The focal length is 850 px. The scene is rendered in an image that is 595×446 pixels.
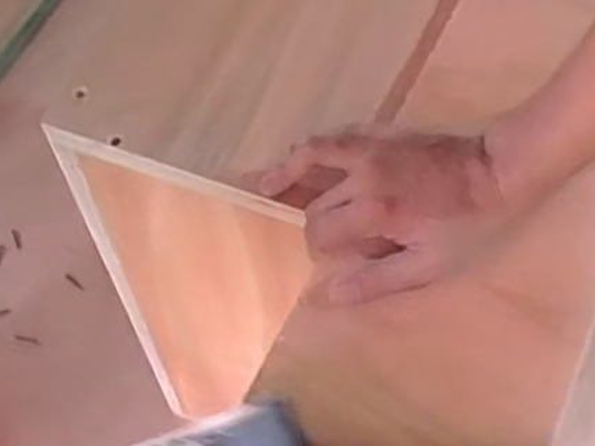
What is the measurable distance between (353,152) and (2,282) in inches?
34.72

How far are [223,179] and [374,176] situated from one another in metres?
0.111

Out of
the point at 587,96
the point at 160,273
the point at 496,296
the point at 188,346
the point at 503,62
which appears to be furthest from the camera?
the point at 188,346

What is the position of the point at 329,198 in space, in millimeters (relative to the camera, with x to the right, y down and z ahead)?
(20, -15, 521)

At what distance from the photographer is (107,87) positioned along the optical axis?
4.384 feet

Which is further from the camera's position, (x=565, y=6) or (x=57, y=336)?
(x=57, y=336)

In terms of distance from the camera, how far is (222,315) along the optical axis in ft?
2.512

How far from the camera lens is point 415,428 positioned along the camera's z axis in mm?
464

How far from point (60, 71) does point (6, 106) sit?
0.100m

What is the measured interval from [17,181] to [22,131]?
81 mm

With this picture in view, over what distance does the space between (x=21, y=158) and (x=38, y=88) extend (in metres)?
0.117

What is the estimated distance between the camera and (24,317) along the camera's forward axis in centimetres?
123.4

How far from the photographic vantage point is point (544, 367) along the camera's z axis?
1.588 ft

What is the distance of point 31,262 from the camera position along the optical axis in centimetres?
127.4

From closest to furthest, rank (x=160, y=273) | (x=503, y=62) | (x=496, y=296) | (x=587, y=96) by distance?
(x=587, y=96) → (x=496, y=296) → (x=503, y=62) → (x=160, y=273)

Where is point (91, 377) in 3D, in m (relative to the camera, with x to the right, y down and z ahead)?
(-0.291, 0.217, 1.205)

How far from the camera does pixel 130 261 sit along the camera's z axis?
0.740m

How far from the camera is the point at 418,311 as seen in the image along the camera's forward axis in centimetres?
49.8

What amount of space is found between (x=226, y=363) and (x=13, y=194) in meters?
0.594

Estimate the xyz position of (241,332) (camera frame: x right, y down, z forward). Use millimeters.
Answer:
(-51, 100, 777)

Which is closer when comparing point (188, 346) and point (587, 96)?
point (587, 96)

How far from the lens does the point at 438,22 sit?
0.615 meters

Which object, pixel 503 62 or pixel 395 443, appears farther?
pixel 503 62
